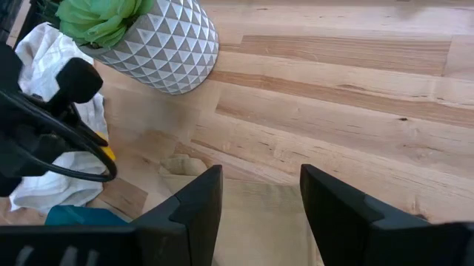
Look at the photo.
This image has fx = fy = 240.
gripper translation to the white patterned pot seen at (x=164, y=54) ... 9.6 cm to the left, 4.5 cm up and 18.0 cm forward
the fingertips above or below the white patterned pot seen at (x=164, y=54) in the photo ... below
